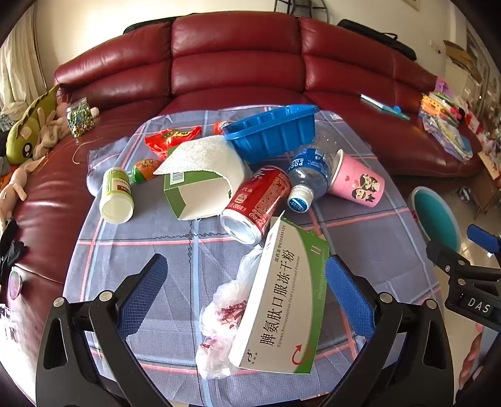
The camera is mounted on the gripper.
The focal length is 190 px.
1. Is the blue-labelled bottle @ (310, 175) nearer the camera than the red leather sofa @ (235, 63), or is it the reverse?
Should be the blue-labelled bottle.
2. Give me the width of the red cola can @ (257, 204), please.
Roughly 5 centimeters.
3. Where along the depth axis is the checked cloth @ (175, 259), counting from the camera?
Maybe 22 centimeters.
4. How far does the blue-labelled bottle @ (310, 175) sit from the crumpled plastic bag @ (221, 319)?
~20 centimeters
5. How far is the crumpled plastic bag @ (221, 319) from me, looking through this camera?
It's roughly 15 centimeters from the lens.
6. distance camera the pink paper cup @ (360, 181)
24 centimeters.
